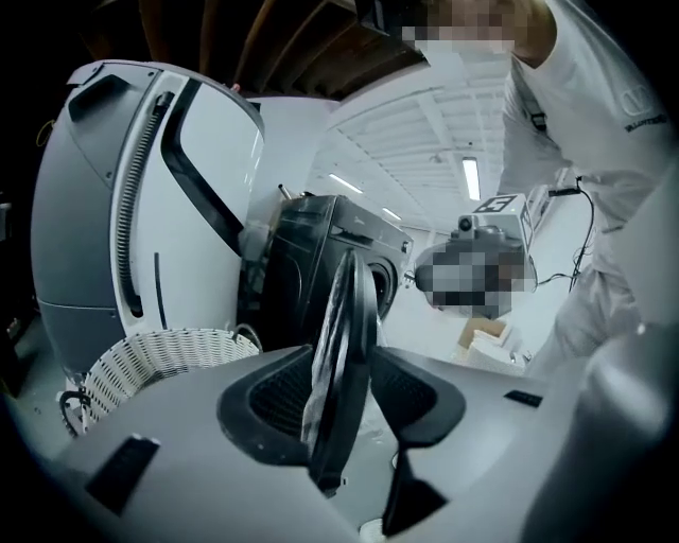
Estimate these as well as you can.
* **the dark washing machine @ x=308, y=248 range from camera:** 540 millimetres
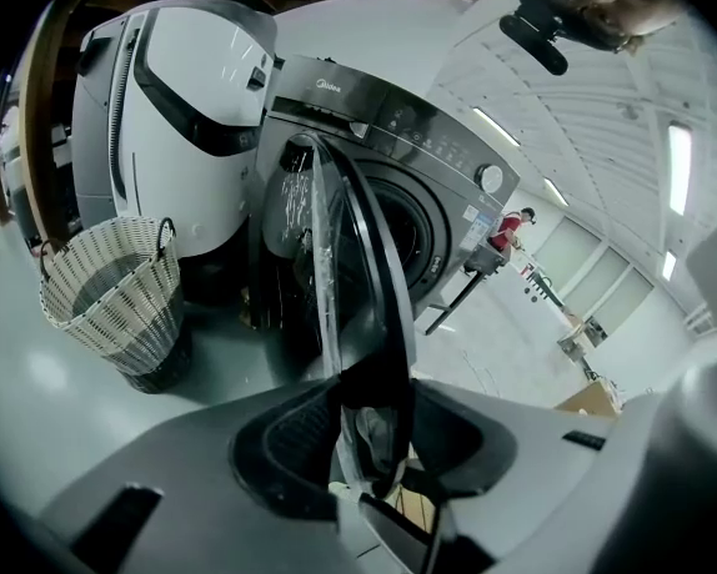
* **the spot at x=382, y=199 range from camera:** 393 millimetres
